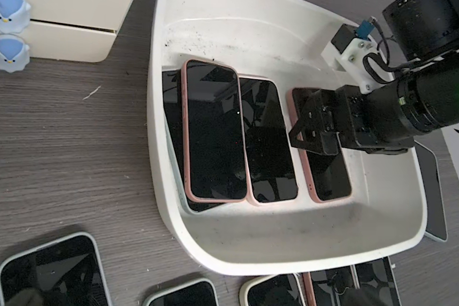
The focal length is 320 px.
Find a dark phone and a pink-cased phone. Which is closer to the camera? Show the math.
Dark phone: at (272, 180), depth: about 37.1 cm
Pink-cased phone: at (187, 186), depth: about 31.5 cm
Comparison: 31.5 < 37.1
Answer: pink-cased phone
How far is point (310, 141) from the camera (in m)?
0.363
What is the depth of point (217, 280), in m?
0.321
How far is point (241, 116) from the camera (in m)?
0.369
